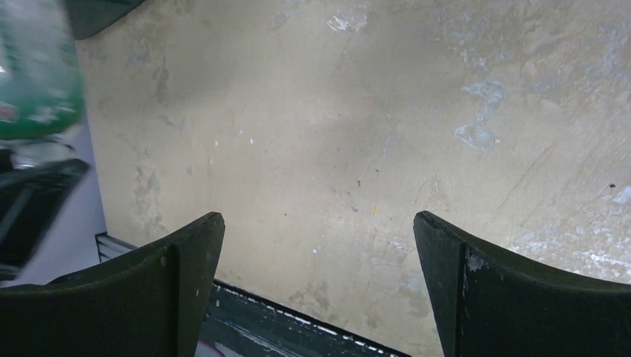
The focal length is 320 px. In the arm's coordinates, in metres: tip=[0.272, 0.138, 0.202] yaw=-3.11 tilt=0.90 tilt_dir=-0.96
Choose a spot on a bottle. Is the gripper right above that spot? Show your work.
Bottle: pixel (42, 103)
Where the gripper would land: (433, 169)
Error right in the picture: about -0.164 m
Error up in the picture: about 0.056 m
Picture right, in the arm's axes = (cos(yaw), sin(yaw)) = (cos(-3.11), sin(-3.11)) = (-1.000, -0.032)
Picture up, in the arm's axes = (-sin(yaw), cos(yaw)) = (0.032, -1.000)
Move = error right * picture right + error up * picture up = -0.164 * (-1.000, -0.032) + 0.056 * (0.032, -1.000) = (0.166, -0.051) m
Goal = tip + move = (0.272, 0.138) + (0.166, -0.051) = (0.438, 0.087) m
Length of the move = sqrt(0.166^2 + (-0.051)^2) = 0.174 m
Lined up (within 0.02 m)? 0.174 >= 0.02, so no
